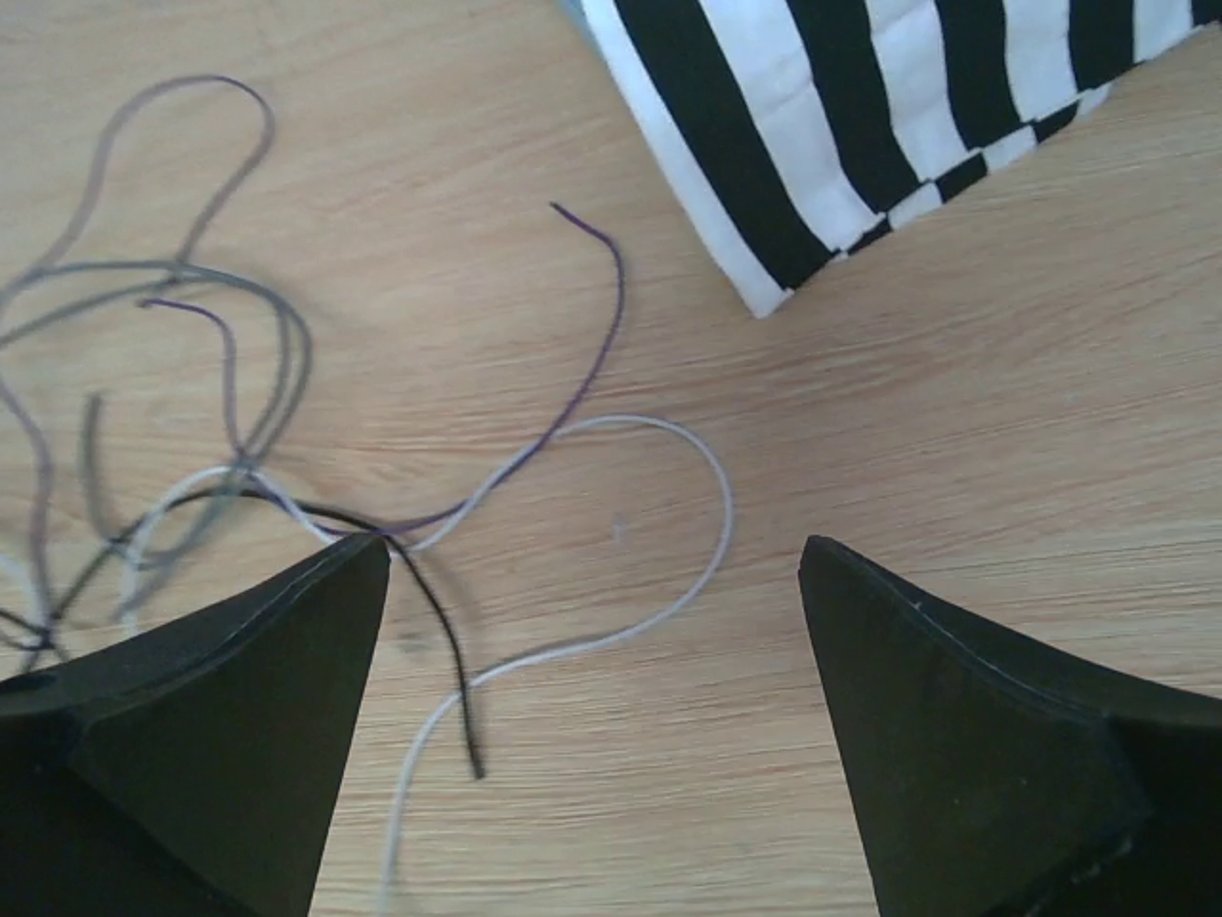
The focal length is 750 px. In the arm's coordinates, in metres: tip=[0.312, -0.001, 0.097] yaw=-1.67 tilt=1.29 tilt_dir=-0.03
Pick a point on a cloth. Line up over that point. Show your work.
Cloth: pixel (808, 125)
Spot straight below the gripper: (668, 631)
Error right in the image ≈ 0.056 m
Error up in the image ≈ 0.135 m
Image right, in the arm's axes = (cos(yaw), sin(yaw)) = (cos(-1.67), sin(-1.67)) = (-0.099, -0.995)
Image up, in the arm's axes = (-sin(yaw), cos(yaw)) = (0.995, -0.099)
Move = error right * image right + error up * image up = 0.056 * (-0.099, -0.995) + 0.135 * (0.995, -0.099) = (0.129, -0.069) m
Target = tip + move = (0.312, -0.001) + (0.129, -0.069) = (0.441, -0.070) m
Length of the move = sqrt(0.129^2 + (-0.069)^2) = 0.146 m
Lined up before moving (within 0.02 m)? 0.146 >= 0.02, so no
